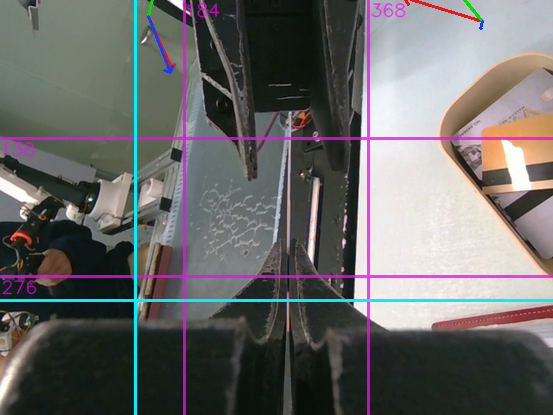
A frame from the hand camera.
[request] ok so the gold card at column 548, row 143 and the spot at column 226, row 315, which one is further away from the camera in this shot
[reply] the gold card at column 548, row 143
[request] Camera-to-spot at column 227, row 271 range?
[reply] approximately 58.4 cm
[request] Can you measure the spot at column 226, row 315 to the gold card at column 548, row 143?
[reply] approximately 27.9 cm
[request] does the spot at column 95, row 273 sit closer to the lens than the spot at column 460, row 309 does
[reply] no
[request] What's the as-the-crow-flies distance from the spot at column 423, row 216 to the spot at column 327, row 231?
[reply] approximately 12.6 cm
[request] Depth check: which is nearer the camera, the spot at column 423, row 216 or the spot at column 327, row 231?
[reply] the spot at column 423, row 216
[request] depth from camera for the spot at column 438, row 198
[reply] approximately 34.9 cm
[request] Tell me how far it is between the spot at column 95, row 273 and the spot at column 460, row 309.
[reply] approximately 105.4 cm
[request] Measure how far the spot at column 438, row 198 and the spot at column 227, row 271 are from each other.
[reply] approximately 34.6 cm
